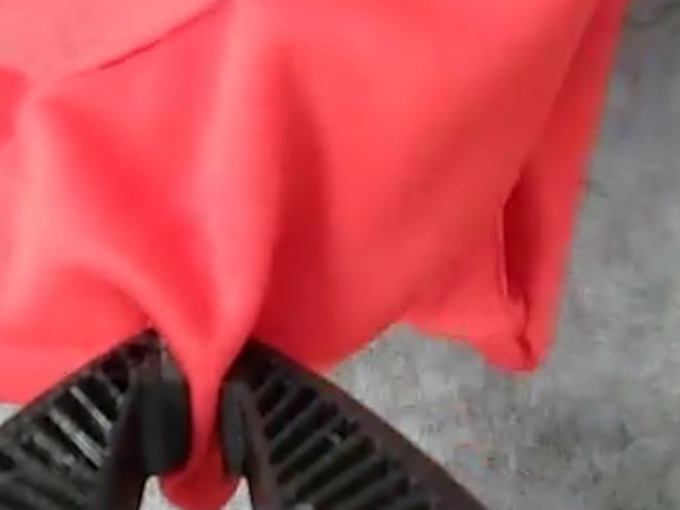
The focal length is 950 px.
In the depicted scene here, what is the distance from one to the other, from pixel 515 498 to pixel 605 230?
0.206 feet

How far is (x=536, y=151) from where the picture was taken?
0.614 ft

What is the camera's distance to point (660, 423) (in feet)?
0.714

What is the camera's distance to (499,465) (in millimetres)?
220

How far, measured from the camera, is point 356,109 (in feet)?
0.468

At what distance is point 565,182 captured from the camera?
19.2 centimetres

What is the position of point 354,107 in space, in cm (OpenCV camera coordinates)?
(0.2, -2.2, 14.3)

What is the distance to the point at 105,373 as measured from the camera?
0.378 ft

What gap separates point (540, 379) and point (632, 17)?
0.080 meters

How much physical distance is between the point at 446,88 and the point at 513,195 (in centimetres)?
5.1

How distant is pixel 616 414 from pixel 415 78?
0.108 meters

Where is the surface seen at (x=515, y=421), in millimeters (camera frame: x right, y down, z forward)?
(38, 37, 219)

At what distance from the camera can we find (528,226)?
191 millimetres

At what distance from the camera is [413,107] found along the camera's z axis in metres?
0.143

